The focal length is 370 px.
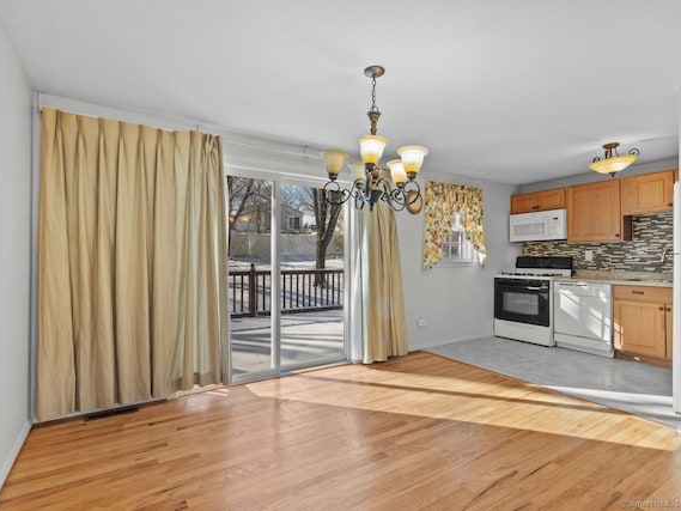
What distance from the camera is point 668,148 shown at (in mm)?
3987

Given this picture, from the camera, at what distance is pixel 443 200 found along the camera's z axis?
5.00 meters

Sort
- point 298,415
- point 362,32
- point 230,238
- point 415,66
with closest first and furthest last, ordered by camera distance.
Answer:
point 362,32 < point 415,66 < point 298,415 < point 230,238

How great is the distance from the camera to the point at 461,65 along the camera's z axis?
2302mm

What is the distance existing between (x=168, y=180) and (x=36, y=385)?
5.76 feet

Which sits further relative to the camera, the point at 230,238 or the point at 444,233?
the point at 444,233

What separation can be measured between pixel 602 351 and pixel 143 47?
216 inches

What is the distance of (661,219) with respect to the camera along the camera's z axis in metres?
4.54

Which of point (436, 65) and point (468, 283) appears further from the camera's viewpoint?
point (468, 283)

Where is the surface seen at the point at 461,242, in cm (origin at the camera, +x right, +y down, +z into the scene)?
(175, -19, 537)

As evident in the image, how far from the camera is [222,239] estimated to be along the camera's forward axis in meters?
3.28

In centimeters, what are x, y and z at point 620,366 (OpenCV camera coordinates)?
(307, 122, 408)

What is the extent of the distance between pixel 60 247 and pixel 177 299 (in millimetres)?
898

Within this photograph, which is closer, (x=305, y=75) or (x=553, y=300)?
(x=305, y=75)

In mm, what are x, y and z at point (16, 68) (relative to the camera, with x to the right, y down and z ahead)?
(-1939, -1116, 2193)

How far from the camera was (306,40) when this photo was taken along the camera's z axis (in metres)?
2.03

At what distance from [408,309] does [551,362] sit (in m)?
1.69

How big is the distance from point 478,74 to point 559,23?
568mm

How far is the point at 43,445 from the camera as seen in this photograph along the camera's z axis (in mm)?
2339

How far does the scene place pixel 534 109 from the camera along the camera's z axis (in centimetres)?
300

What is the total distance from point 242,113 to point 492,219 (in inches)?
161

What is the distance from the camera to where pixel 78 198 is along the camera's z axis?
2.68 metres

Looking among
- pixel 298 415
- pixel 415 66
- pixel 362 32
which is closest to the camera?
pixel 362 32
